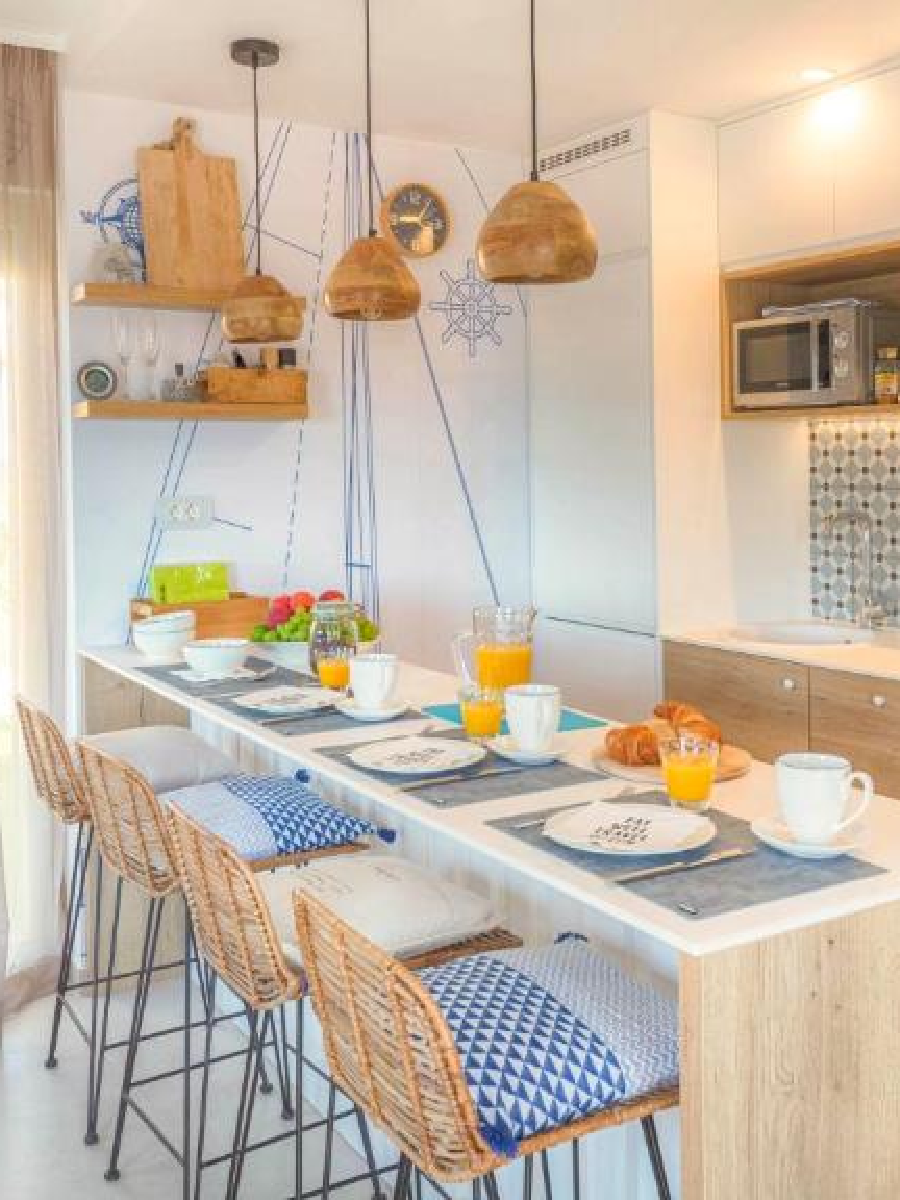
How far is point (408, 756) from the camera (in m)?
2.29
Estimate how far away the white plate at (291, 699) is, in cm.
279.9
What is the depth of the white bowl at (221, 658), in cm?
325.8
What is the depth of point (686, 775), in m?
2.00
